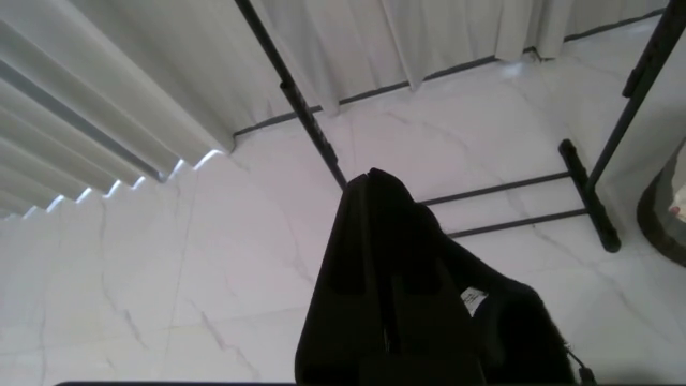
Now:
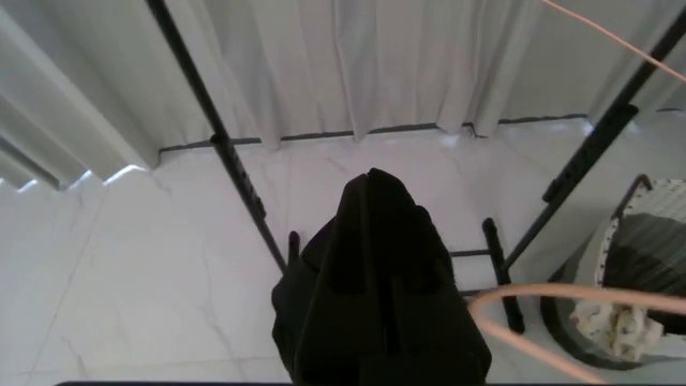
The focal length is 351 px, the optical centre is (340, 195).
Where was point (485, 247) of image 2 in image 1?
[564, 169]
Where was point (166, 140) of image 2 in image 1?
[238, 125]
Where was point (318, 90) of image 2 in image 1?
[368, 46]
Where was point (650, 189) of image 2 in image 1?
out of view
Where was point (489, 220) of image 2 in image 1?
[566, 141]
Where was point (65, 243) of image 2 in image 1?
[174, 225]
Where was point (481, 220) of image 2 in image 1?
[557, 143]
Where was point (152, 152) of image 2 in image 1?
[228, 137]
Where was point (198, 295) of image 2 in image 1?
[289, 252]
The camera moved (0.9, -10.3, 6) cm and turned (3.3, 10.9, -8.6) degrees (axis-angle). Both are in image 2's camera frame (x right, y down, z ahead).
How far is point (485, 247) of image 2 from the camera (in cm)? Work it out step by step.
Same point in image 1: (564, 169)
Lens distortion: small
Without the rotation = (564, 169) rotated by (-3.3, -10.9, 8.6) degrees = (479, 217)
Shift in y = 217 - 247 = -30 px
Pixels from centre = 217 - 195 = 22 px
Depth = (focal length * move down - pixels from centre * move ahead) / shift = (351 * (-10.3) - 22 * 6) / (-30) = (-3615.3 - 132) / (-30) = -3747.3 / (-30) = 124.9 cm
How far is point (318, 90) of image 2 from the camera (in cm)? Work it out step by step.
Same point in image 1: (368, 46)
Lens distortion: small
Without the rotation = (368, 46) rotated by (-3.3, -10.9, 8.6) degrees = (321, 70)
Shift in y = 70 - 90 = -20 px
Pixels from centre = 70 - 195 = -125 px
Depth = (focal length * move down - pixels from centre * move ahead) / shift = (351 * (-10.3) - (-125) * 6) / (-20) = (-3615.3 - (-750)) / (-20) = -2865.3 / (-20) = 143.3 cm
